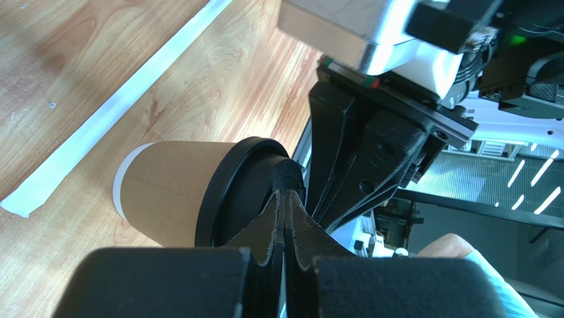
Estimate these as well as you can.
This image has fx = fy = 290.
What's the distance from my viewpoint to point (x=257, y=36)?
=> 291 mm or so.
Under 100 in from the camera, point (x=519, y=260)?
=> No
